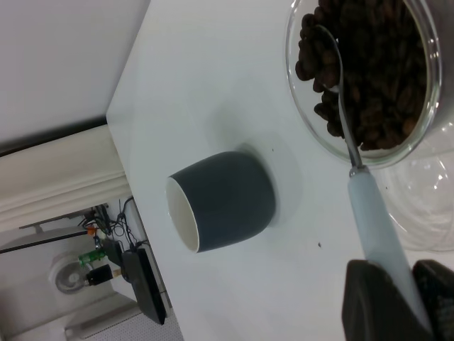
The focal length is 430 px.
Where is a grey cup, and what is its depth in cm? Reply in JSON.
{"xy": [228, 198], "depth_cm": 40.8}
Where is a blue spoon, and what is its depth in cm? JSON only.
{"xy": [373, 213], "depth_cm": 14.4}
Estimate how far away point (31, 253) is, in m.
3.242
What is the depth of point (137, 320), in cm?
330.9
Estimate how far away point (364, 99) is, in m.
0.191
